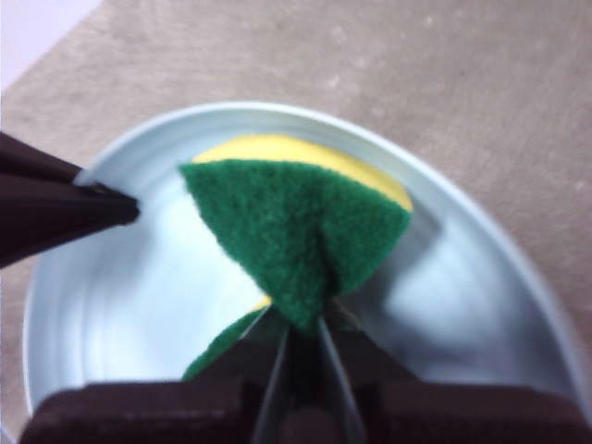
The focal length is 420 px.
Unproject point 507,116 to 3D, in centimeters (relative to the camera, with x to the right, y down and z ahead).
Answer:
(18.1, -9.3, 37.3)

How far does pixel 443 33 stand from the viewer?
0.439 meters

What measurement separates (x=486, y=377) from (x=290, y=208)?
10.9 cm

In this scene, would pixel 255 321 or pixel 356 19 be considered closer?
pixel 255 321

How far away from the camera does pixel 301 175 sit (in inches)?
4.10

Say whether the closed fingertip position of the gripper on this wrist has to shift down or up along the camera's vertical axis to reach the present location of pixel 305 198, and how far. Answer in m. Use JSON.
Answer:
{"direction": "up", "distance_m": 0.032}

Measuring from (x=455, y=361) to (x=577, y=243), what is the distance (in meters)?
0.205

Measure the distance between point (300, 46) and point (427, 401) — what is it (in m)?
0.488

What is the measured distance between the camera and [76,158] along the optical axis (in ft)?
1.608

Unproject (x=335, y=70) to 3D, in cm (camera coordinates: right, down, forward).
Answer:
(3.5, -16.3, 45.3)

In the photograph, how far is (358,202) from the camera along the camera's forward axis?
0.110 metres

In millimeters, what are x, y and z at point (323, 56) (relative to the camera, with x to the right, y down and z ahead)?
(22, -184, 468)

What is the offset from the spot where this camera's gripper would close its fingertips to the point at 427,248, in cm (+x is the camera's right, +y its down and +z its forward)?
(5.2, -1.4, 3.9)

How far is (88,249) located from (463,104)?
34.1 centimetres

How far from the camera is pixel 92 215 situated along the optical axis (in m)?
0.159

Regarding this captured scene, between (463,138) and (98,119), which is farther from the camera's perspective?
(98,119)

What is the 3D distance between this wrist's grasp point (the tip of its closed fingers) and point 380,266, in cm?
5.3

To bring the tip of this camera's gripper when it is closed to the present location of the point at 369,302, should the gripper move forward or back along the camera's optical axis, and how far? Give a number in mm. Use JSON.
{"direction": "forward", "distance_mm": 41}

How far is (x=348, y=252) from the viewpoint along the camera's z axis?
0.375 ft

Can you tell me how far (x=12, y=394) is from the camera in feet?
1.181

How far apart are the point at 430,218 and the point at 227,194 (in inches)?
4.06

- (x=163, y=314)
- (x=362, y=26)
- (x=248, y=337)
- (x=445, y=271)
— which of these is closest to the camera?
(x=248, y=337)

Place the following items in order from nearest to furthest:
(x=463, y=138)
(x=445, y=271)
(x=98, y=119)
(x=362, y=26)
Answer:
(x=445, y=271) → (x=463, y=138) → (x=362, y=26) → (x=98, y=119)

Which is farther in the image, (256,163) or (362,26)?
(362,26)

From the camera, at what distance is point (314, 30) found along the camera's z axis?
49.4 centimetres

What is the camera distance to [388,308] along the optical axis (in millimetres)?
173
